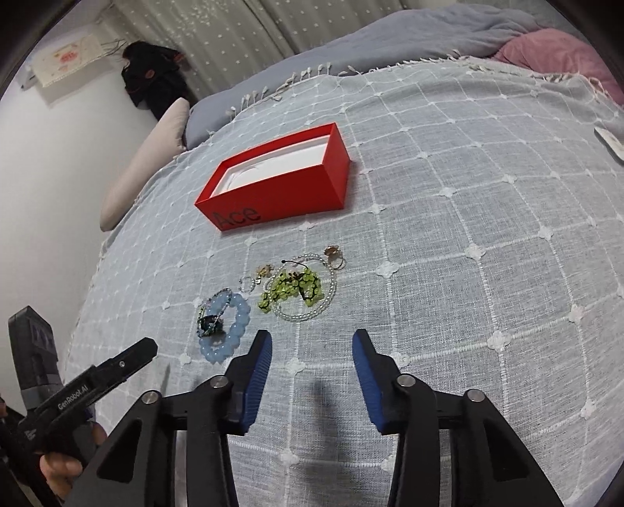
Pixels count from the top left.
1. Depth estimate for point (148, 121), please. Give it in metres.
1.505 m
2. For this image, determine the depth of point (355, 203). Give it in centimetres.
23.3 cm
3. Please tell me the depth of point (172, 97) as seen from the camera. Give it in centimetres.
148.8 cm
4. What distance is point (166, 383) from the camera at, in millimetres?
220 mm
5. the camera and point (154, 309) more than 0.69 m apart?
No
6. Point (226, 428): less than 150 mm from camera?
Yes
